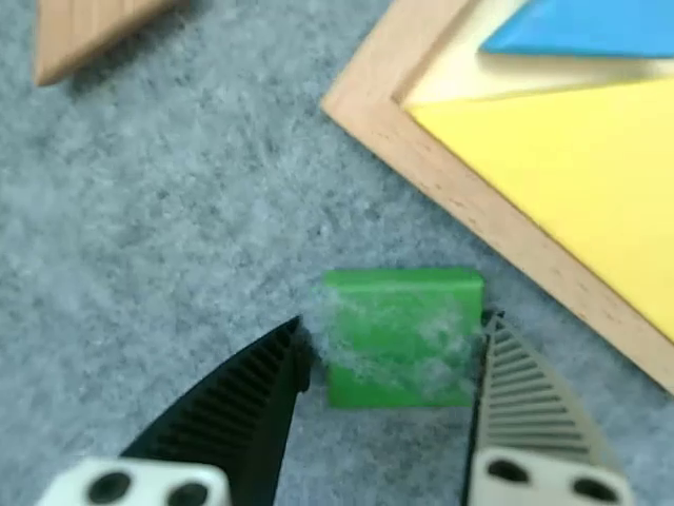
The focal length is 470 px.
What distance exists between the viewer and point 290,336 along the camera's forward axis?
11.3 cm

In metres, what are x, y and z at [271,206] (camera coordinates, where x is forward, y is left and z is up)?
(0.105, 0.014, 0.010)

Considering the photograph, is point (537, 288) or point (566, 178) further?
point (537, 288)

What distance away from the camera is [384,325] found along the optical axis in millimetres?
106

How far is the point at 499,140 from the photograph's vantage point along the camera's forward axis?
0.090 metres

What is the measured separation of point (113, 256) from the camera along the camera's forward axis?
10.9cm

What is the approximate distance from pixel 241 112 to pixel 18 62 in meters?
0.044

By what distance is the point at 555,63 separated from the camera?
8.9 centimetres

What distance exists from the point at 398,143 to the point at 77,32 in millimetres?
60

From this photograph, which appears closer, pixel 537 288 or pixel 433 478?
pixel 537 288

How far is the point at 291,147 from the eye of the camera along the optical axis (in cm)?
9.9

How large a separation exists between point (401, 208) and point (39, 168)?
0.254 ft

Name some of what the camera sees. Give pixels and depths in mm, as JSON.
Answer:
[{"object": "square wooden tray", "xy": [462, 201], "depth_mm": 95}]

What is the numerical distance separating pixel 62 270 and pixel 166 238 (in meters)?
0.026

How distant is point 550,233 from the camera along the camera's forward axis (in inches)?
3.86

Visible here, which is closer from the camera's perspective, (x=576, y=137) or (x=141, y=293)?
(x=576, y=137)

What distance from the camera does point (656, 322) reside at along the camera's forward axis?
107 mm

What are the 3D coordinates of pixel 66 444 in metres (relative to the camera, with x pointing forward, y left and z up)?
(0.132, 0.074, -0.053)
